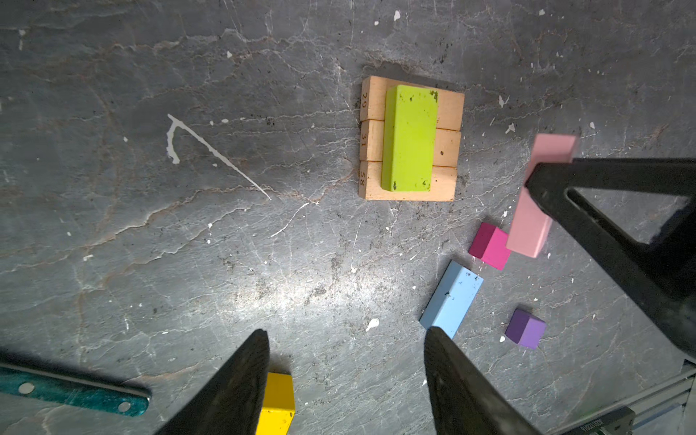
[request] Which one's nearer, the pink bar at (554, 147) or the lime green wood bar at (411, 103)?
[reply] the pink bar
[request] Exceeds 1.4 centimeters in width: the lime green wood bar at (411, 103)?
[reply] yes
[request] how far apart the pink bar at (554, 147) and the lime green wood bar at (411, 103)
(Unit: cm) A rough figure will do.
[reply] 8 centimeters
